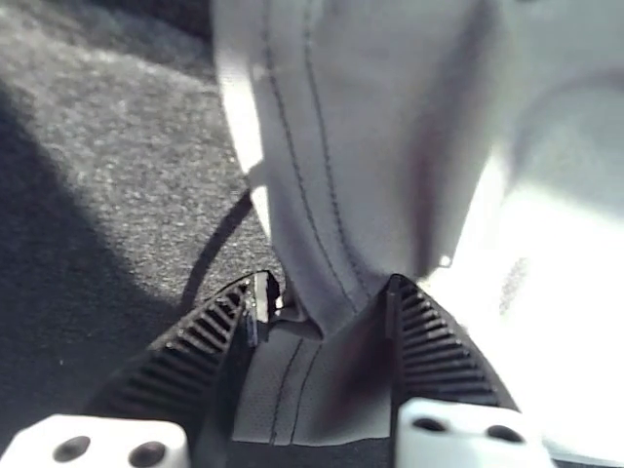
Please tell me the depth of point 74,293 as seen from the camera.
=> 4.9 in
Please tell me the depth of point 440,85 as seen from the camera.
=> 4.9 in
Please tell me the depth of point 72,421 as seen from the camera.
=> 2.9 in
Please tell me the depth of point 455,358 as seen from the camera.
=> 3.5 in
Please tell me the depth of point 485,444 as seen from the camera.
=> 2.8 in
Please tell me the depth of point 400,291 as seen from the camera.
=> 4.5 in
